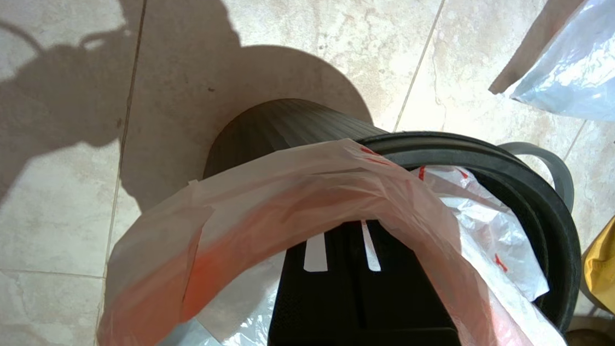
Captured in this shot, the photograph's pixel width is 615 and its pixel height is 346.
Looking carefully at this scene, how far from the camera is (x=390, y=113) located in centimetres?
44.4

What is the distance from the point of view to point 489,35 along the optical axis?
0.442m

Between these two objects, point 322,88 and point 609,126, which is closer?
point 322,88

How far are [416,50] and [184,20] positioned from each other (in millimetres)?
261

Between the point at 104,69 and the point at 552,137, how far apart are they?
59.1 centimetres

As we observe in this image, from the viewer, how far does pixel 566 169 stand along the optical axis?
53.8 centimetres

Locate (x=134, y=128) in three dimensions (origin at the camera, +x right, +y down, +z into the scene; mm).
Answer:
(-184, -46, 374)

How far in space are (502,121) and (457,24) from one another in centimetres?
15.6

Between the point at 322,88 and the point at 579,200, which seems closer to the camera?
the point at 322,88

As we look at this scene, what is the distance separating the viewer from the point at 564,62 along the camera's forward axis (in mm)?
422

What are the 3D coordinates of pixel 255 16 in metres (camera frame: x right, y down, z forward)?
(-0.054, -0.161, 0.366)

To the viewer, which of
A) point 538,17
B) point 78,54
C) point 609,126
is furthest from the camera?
point 609,126

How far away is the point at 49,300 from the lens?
415 mm

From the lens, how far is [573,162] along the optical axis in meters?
0.556

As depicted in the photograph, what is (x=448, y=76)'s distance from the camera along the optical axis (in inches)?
17.61

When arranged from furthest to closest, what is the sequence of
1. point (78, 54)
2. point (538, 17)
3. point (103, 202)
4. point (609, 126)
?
point (609, 126) > point (538, 17) > point (103, 202) > point (78, 54)

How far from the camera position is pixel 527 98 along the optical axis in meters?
0.448

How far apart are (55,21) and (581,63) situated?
56.0 centimetres

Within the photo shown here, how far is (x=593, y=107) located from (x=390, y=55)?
28.2 cm

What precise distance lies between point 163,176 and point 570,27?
49.7cm

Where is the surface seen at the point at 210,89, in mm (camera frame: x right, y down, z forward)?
(-103, -89, 379)

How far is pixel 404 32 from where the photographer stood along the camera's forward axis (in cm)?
41.2

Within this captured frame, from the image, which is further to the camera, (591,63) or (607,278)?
(607,278)
